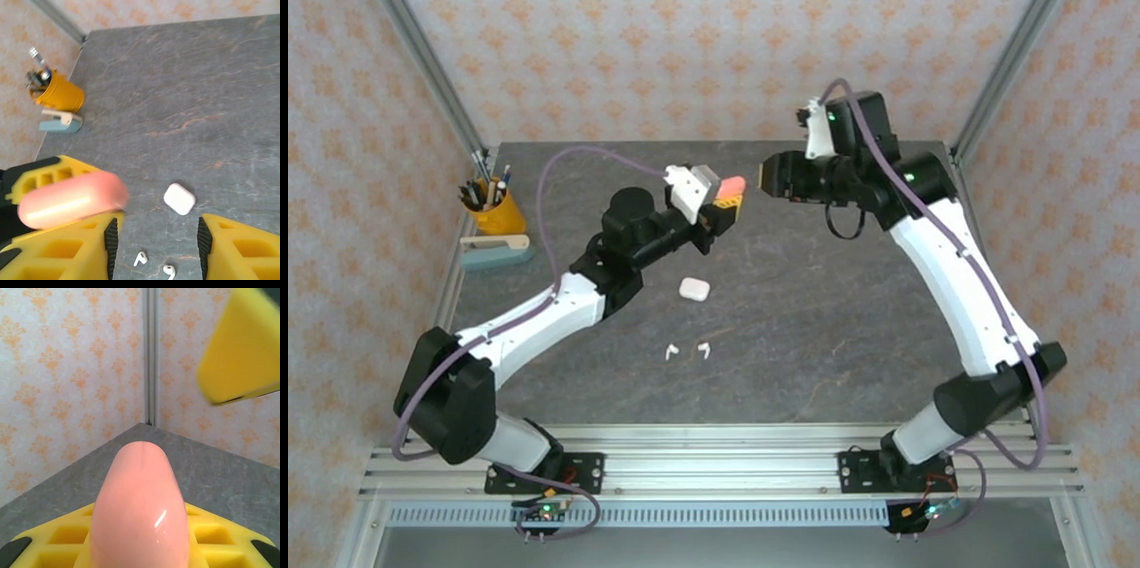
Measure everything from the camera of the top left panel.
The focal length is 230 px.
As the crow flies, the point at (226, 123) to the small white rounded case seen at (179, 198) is 17.3 cm.
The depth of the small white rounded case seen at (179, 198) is 42.7 cm.
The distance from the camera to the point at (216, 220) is 8.0 cm.
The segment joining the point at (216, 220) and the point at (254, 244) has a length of 1.5 cm.
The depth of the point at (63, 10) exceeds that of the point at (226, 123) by 29.6 cm.
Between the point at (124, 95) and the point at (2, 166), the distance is 44.5 cm.
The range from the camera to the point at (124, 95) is 61.0 cm.
